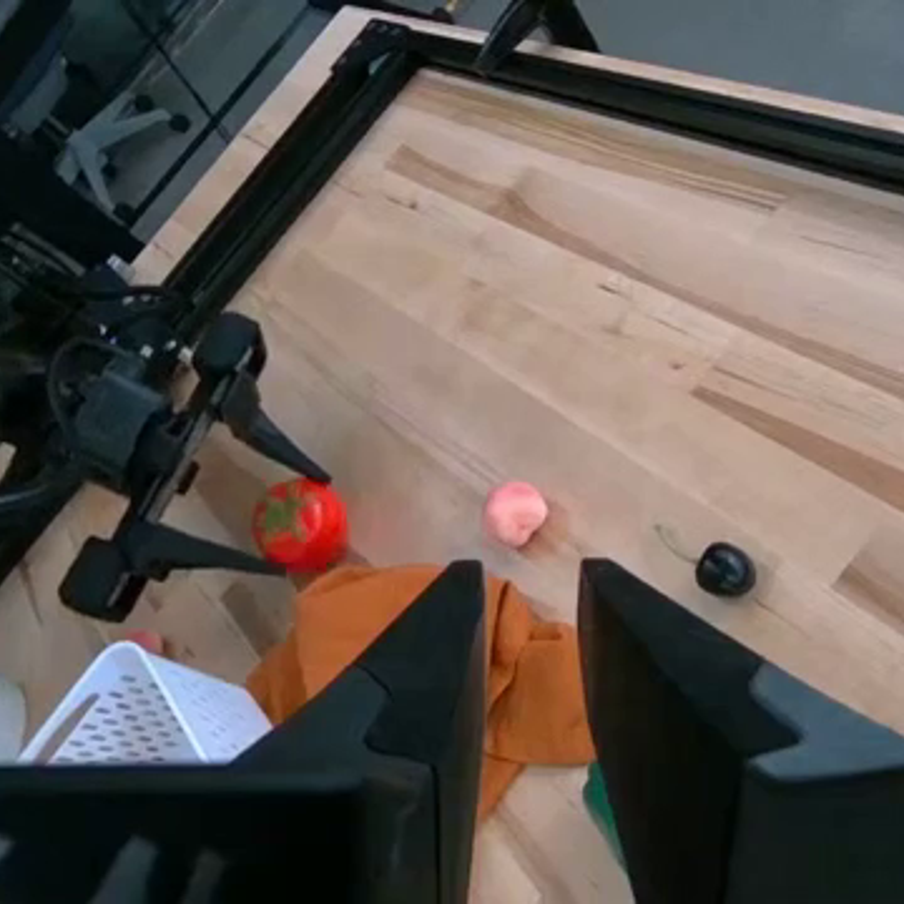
**To drag a cursor across this photo from the small pink fruit located at 516,505 to the red tomato located at 300,516, which way would you move the mouse, right or left?**
Left

**To move the view from the red tomato located at 300,516 over to the small pink fruit located at 516,505, should the frame pan left or right?**
Right

